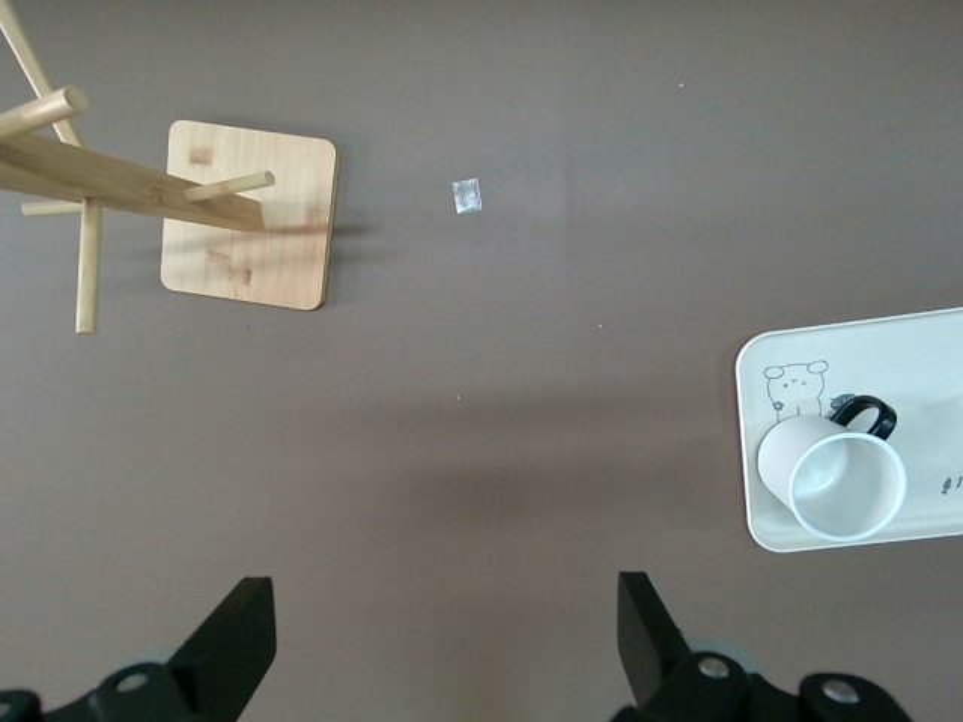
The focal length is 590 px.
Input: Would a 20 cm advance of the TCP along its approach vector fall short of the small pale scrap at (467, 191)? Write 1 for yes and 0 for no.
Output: 1
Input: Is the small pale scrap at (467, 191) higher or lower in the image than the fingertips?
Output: higher
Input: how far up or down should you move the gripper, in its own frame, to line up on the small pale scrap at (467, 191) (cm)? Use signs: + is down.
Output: -19.1
